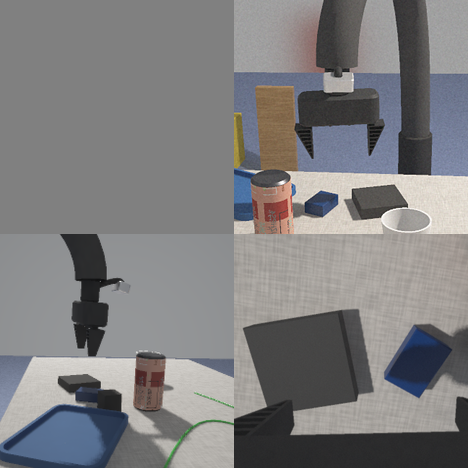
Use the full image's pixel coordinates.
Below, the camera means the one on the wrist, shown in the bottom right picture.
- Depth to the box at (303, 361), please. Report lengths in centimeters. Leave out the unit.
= 25.0
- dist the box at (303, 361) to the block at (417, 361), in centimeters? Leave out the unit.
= 10.8
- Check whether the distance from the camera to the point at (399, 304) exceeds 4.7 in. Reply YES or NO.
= YES
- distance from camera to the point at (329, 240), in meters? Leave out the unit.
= 0.241
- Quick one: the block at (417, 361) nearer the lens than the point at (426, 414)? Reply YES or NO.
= YES
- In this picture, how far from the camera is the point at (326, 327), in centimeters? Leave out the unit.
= 23.9
